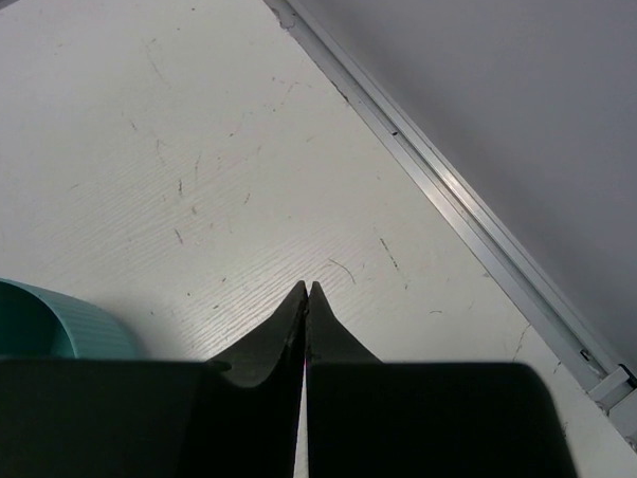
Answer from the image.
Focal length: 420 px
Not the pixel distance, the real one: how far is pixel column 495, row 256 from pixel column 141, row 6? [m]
0.42 metres.
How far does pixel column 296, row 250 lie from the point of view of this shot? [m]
0.34 metres.
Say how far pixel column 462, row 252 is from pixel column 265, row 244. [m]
0.16 metres.
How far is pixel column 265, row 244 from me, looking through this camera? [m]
0.34 metres.
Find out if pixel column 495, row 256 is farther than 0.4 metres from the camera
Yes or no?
No.
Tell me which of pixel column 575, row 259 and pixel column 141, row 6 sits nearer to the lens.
Pixel column 575, row 259.
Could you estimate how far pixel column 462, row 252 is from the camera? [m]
0.32 metres.
